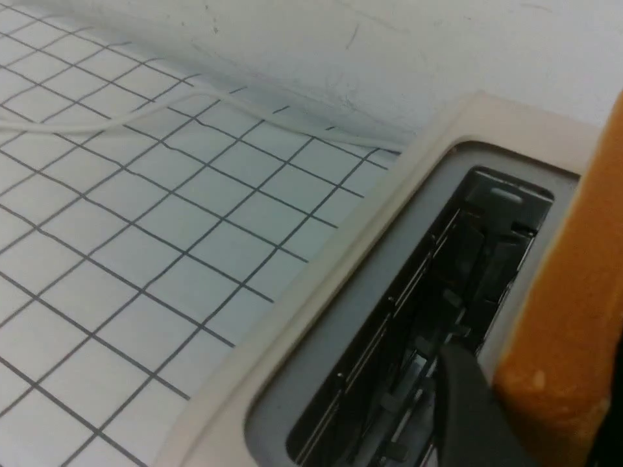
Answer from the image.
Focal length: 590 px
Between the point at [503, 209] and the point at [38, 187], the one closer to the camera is the point at [503, 209].
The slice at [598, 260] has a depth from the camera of 12 centimeters.
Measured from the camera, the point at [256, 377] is 15 centimeters away.
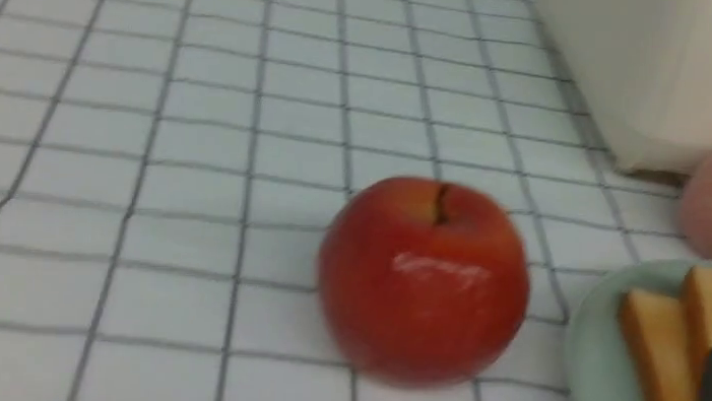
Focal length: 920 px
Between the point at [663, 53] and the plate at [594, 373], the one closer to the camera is the plate at [594, 373].
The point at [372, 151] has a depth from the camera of 47 centimeters.
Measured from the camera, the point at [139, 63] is 48 centimeters away.
